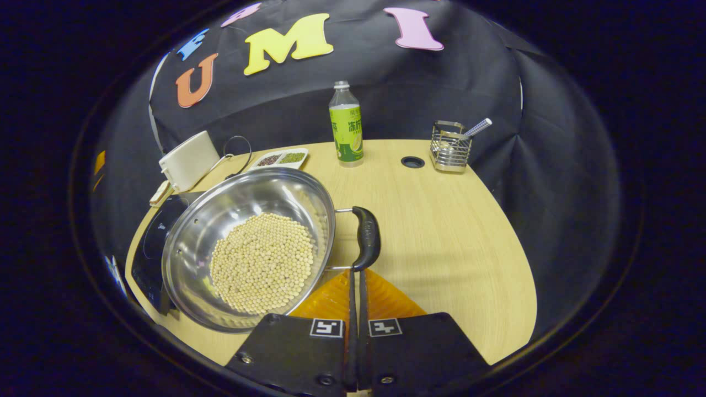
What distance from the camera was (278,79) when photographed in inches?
17.87

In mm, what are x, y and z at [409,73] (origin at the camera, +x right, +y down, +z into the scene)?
(186, -497, 428)

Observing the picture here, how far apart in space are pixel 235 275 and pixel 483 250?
35.2 centimetres

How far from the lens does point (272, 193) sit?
0.902 feet

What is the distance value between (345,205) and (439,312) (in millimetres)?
248

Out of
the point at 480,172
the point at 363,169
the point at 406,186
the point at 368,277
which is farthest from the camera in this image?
the point at 480,172

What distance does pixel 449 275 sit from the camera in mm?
180

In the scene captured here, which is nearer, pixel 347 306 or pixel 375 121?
pixel 347 306

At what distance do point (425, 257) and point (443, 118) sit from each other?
59.3cm

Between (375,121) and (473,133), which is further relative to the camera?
(375,121)

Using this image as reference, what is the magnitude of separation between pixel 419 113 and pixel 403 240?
54.6cm

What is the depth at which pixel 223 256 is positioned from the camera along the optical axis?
207mm

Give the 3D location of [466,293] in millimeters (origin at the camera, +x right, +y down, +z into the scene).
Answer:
(133, 123, 154)

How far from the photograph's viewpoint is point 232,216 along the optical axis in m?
0.260

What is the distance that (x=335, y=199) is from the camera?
1.036ft

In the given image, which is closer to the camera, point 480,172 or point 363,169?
point 363,169

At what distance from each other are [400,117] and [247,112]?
0.598m

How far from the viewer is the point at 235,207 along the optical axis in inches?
10.42

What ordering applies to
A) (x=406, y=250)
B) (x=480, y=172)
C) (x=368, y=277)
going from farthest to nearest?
(x=480, y=172) → (x=406, y=250) → (x=368, y=277)

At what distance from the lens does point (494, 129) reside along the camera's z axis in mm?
503

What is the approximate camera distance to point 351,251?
22.8 centimetres

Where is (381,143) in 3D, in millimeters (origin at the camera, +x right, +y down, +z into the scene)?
(78, -197, 489)

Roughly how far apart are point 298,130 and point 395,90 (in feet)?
1.287
